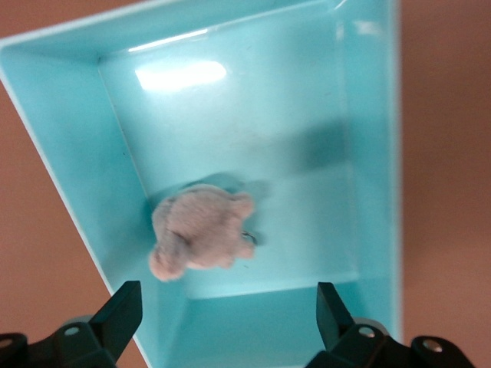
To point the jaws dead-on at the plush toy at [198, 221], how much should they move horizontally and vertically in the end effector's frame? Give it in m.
The gripper should go 0.035 m left and 0.021 m up.
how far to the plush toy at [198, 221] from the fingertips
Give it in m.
About 0.117 m straight-line.
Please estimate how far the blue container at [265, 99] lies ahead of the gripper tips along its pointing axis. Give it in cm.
Looks like 12.4 cm.
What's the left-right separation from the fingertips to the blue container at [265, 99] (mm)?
Should be 26 mm right.
